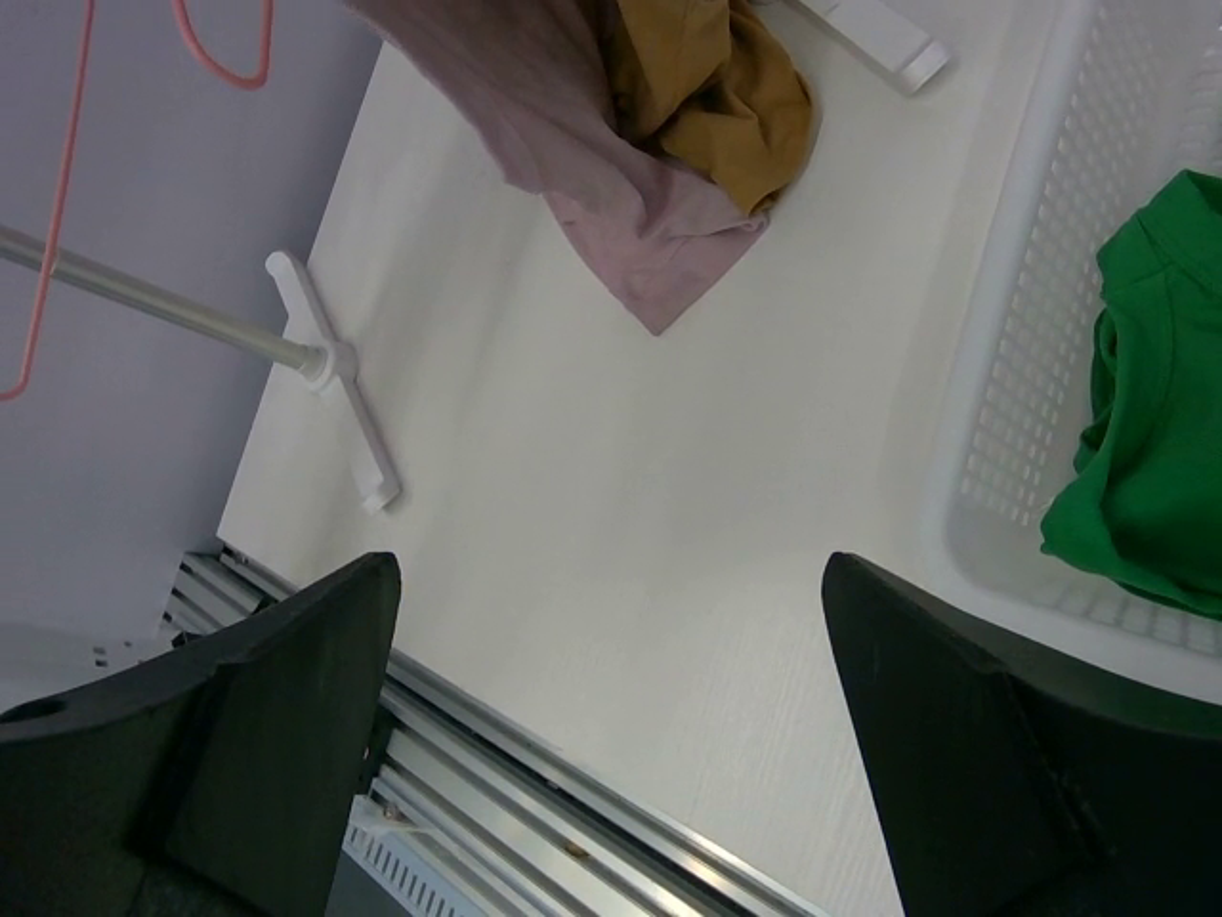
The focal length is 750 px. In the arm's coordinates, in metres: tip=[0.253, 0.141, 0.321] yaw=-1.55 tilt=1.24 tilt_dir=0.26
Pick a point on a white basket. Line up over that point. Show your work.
White basket: pixel (1127, 96)
Where the gripper would land: (939, 642)
Error right in the image: about 0.126 m
Error up in the image: about 0.243 m
Image right, in the arm's axes = (cos(yaw), sin(yaw)) = (cos(-1.55), sin(-1.55)) = (0.021, -1.000)
Image up, in the arm's axes = (-sin(yaw), cos(yaw)) = (1.000, 0.021)
Move = error right * image right + error up * image up = 0.126 * (0.021, -1.000) + 0.243 * (1.000, 0.021) = (0.246, -0.121) m
Goal = tip + move = (0.253, 0.141) + (0.246, -0.121) = (0.499, 0.020) m
Length of the move = sqrt(0.246^2 + (-0.121)^2) = 0.274 m
Lined up before the move (within 0.02 m)? 0.274 >= 0.02, so no
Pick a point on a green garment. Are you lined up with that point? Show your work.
Green garment: pixel (1138, 516)
Where the gripper would land: (939, 642)
Error right in the image: about 0.096 m
Error up in the image: about 0.042 m
Image right, in the arm's axes = (cos(yaw), sin(yaw)) = (cos(-1.55), sin(-1.55)) = (0.021, -1.000)
Image up, in the arm's axes = (-sin(yaw), cos(yaw)) = (1.000, 0.021)
Move = error right * image right + error up * image up = 0.096 * (0.021, -1.000) + 0.042 * (1.000, 0.021) = (0.044, -0.095) m
Goal = tip + move = (0.253, 0.141) + (0.044, -0.095) = (0.297, 0.046) m
Length of the move = sqrt(0.044^2 + (-0.095)^2) = 0.105 m
Lined up (within 0.02 m)? 0.105 >= 0.02, so no
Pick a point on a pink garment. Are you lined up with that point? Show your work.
Pink garment: pixel (659, 234)
Where the gripper would land: (939, 642)
Error right in the image: about -0.142 m
Error up in the image: about 0.281 m
Image right, in the arm's axes = (cos(yaw), sin(yaw)) = (cos(-1.55), sin(-1.55)) = (0.021, -1.000)
Image up, in the arm's axes = (-sin(yaw), cos(yaw)) = (1.000, 0.021)
Move = error right * image right + error up * image up = -0.142 * (0.021, -1.000) + 0.281 * (1.000, 0.021) = (0.278, 0.148) m
Goal = tip + move = (0.253, 0.141) + (0.278, 0.148) = (0.531, 0.289) m
Length of the move = sqrt(0.278^2 + 0.148^2) = 0.315 m
Lined up (within 0.02 m)? 0.315 >= 0.02, so no
